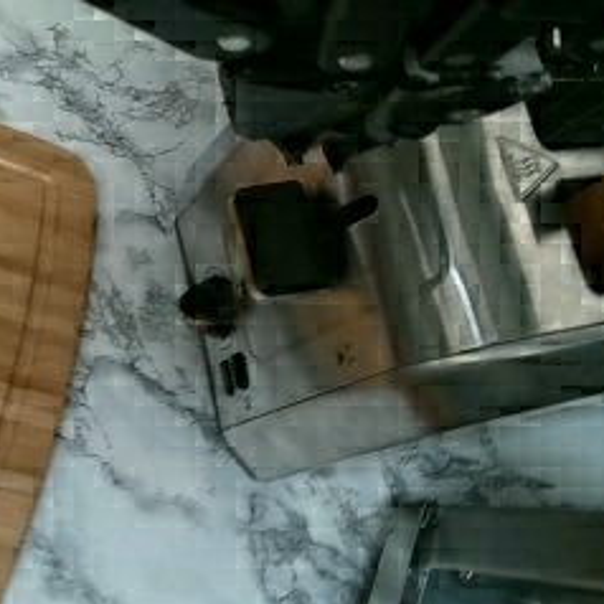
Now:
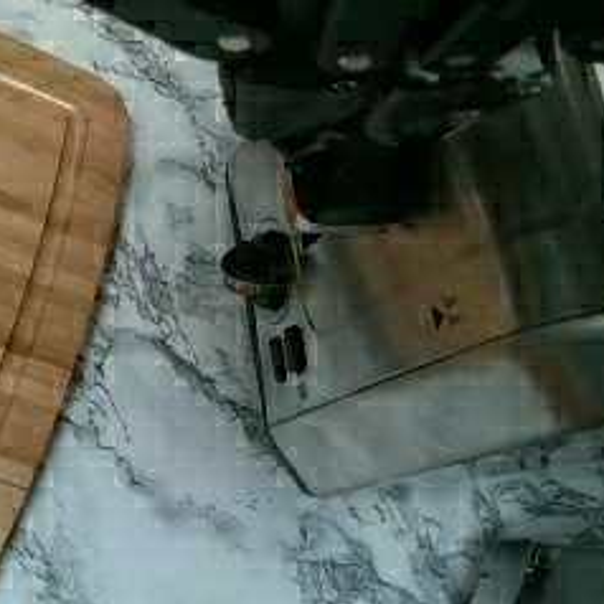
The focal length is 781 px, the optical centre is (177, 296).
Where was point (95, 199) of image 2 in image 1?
[71, 253]
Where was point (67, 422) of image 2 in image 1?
[60, 438]
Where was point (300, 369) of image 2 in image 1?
[245, 386]
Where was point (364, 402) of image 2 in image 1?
[292, 414]
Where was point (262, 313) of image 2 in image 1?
[213, 341]
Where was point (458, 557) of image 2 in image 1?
[372, 517]
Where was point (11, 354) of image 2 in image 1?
[13, 388]
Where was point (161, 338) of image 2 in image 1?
[130, 362]
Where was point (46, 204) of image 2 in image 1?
[32, 260]
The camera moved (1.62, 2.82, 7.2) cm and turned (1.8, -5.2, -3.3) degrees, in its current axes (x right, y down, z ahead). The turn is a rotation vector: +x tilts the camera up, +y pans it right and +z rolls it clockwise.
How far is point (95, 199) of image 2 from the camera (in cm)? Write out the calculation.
Same point in image 1: (71, 253)
Lens distortion: small
With the camera's turn undone = (71, 253) rotated by (-1.8, 5.2, 3.3) degrees = (144, 274)
Parallax in y = 274 - 199 = 75 px
Pixels from centre = 274 - 296 = -22 px
Depth = (focal length * move down - pixels from centre * move ahead) / parallax = (781 * 2.82 - (-22) * 7.2) / 75 = (2202.42 - (-158.4)) / 75 = 2360.82 / 75 = 31.5 cm
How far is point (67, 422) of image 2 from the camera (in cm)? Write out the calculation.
Same point in image 1: (60, 438)
Lens distortion: small
With the camera's turn undone = (60, 438) rotated by (-1.8, 5.2, 3.3) degrees = (123, 457)
Parallax in x = 123 - 67 = 56 px
Pixels from centre = 123 - 177 = -54 px
Depth = (focal length * move right - pixels from centre * move ahead) / parallax = (781 * 1.62 - (-54) * 7.2) / 56 = (1265.22 - (-388.8)) / 56 = 1654.02 / 56 = 29.5 cm
